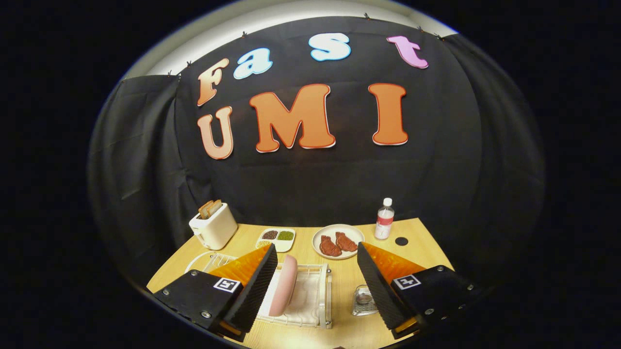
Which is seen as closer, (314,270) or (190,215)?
(314,270)

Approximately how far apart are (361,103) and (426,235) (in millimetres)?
643

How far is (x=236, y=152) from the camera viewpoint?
692mm

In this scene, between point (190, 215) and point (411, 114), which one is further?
point (190, 215)

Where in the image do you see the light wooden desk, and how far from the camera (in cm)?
[422,242], 45.2 cm

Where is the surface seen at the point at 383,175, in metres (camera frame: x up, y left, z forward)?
(0.024, -0.279, 0.604)

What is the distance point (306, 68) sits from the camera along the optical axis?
1.588 ft

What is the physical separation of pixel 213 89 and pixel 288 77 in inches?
17.35

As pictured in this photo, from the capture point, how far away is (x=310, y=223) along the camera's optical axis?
767 millimetres

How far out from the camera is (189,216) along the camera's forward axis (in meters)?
0.813

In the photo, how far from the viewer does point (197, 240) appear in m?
0.568

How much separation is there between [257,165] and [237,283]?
68.2 cm

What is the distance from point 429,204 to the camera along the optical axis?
23.98 inches

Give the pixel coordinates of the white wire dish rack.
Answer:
(318,298)

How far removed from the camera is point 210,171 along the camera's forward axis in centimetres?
77.9

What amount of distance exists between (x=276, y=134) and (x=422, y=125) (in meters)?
0.603

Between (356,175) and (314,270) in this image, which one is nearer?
(314,270)

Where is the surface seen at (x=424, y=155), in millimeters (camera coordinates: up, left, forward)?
(120, -450, 535)

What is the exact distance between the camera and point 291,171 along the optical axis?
26.55 inches
